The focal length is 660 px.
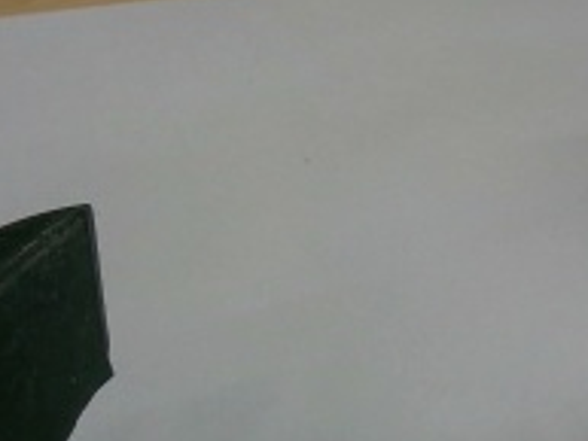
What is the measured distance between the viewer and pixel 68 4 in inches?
17.14

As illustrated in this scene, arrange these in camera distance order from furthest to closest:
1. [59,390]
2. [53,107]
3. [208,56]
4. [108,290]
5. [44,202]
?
[208,56] → [53,107] → [44,202] → [108,290] → [59,390]

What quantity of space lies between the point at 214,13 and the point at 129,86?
0.084m

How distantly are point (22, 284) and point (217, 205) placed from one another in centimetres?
17.7

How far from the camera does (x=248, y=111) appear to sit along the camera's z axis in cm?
29.5

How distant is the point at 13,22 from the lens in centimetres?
37.2

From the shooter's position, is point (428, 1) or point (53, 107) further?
point (428, 1)

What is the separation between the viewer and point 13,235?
0.077 meters

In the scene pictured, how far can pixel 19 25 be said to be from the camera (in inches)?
14.55

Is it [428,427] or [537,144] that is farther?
[537,144]

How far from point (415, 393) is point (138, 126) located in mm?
172

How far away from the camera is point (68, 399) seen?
0.078m

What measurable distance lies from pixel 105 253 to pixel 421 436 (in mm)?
123

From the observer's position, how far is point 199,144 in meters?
0.278

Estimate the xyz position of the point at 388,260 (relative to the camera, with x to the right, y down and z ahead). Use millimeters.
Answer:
(32, 13, 222)

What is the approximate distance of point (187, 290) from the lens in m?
0.218

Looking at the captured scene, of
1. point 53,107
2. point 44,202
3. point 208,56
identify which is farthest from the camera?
point 208,56

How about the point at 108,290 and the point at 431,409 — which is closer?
the point at 431,409

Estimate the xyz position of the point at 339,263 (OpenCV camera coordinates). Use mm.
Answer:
(16, 14, 223)

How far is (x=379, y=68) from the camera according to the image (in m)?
0.321

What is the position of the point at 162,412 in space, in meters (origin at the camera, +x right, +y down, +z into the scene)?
(-0.035, 0.052, 0.185)

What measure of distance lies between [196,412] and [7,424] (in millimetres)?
119

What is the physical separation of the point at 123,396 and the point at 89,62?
7.85 inches
